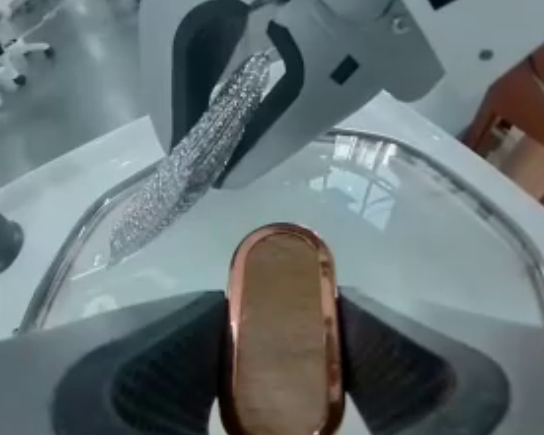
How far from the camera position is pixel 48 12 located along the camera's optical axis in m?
1.86

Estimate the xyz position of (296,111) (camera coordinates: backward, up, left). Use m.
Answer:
(-0.124, 0.047, -0.011)

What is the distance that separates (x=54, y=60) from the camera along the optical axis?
1409 millimetres

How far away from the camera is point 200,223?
7.90 inches

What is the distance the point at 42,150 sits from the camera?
1049mm

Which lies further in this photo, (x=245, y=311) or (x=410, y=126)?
(x=410, y=126)

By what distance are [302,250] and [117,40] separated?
1996 millimetres

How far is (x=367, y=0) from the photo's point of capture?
80mm

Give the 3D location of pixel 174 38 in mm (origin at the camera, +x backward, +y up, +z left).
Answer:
(-109, 77, 44)

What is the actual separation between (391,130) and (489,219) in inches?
4.20

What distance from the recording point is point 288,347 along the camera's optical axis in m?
0.08

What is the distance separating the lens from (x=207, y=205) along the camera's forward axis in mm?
207

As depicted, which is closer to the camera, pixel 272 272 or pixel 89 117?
pixel 272 272

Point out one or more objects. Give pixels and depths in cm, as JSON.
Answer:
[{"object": "knob", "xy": [282, 341], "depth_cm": 7.8}]

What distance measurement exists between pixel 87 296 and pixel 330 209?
6.68 inches

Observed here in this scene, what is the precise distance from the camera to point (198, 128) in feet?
0.42

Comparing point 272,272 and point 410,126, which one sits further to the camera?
point 410,126

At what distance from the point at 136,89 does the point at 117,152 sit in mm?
1220
